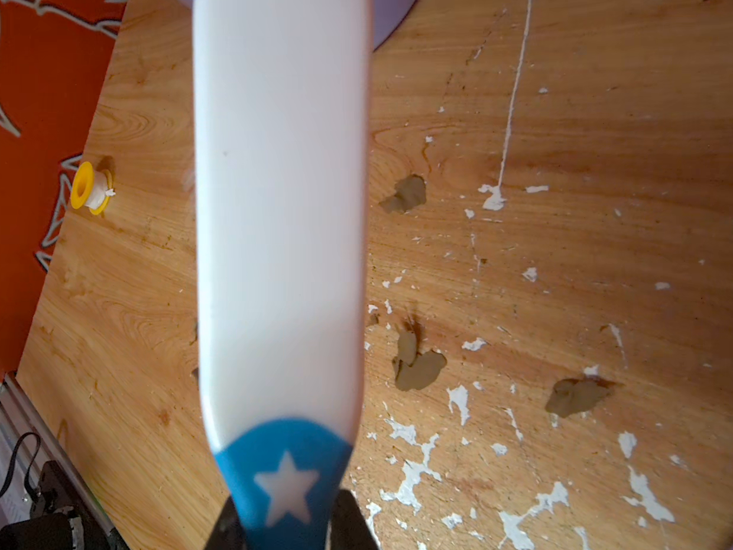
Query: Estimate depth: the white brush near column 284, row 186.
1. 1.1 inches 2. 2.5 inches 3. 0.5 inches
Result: 2
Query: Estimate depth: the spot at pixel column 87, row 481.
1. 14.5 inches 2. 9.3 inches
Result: 1
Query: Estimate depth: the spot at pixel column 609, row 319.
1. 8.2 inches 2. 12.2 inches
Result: 1
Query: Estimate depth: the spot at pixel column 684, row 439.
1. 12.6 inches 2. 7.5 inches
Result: 2
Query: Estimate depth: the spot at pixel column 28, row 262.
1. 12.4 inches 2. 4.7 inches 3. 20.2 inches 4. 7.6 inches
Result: 3
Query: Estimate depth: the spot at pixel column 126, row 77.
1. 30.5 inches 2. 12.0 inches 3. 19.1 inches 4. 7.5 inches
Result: 3
